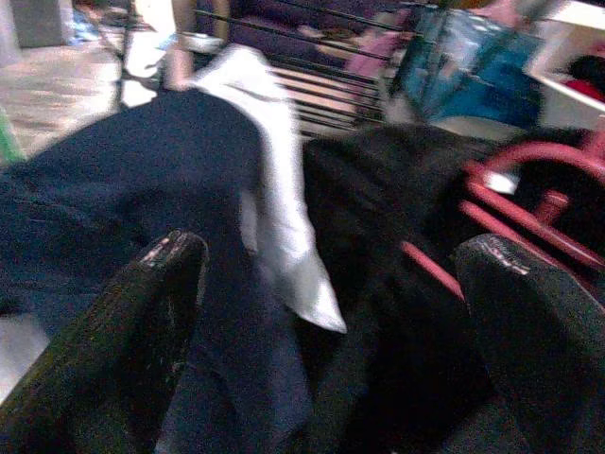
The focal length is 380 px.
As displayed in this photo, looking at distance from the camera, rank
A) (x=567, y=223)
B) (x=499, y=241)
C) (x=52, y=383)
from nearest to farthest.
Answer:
(x=52, y=383)
(x=499, y=241)
(x=567, y=223)

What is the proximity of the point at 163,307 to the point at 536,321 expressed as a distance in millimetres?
71

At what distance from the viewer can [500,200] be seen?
0.232 metres

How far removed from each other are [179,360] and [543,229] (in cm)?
21.8

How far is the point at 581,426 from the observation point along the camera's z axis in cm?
6.1

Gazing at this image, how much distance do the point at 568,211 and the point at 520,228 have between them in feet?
0.087

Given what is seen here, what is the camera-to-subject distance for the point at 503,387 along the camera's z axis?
0.262 feet

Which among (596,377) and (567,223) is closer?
(596,377)

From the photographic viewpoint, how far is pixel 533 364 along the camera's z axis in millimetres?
72

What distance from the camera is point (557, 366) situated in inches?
2.59

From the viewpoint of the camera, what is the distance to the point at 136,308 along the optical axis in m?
0.067

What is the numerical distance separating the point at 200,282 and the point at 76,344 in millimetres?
35

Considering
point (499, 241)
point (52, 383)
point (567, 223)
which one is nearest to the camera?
point (52, 383)

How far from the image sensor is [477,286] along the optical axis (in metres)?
0.092

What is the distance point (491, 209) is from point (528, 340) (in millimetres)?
187

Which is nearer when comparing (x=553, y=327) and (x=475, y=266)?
(x=553, y=327)

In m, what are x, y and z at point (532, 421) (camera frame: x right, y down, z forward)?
(0.043, 0.037, 0.070)

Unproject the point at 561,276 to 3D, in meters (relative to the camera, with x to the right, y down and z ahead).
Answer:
(0.049, 0.010, 0.071)

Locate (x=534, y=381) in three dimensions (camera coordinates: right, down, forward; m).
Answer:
(0.044, 0.030, 0.071)

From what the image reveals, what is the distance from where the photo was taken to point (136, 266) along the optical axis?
0.231ft

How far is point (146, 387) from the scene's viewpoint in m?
0.067

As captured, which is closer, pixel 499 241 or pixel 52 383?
pixel 52 383
